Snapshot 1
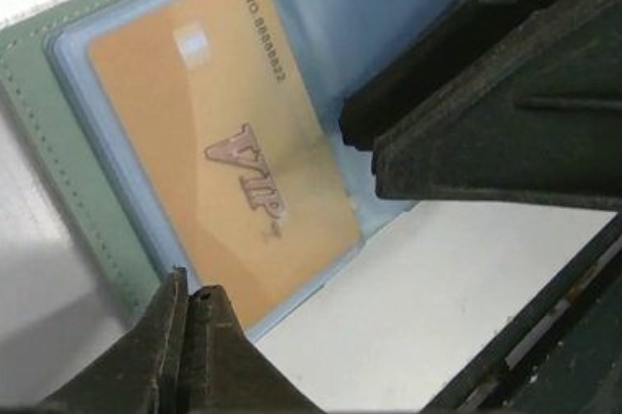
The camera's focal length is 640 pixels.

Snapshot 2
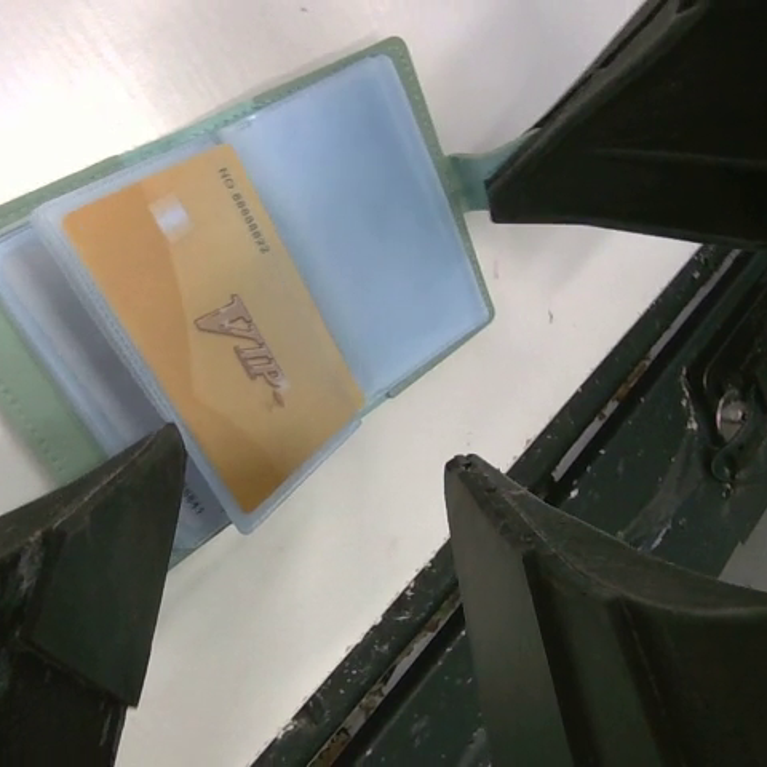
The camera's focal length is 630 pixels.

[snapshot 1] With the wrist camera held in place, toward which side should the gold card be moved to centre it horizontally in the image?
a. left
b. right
b.
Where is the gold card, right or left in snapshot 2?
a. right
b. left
b.
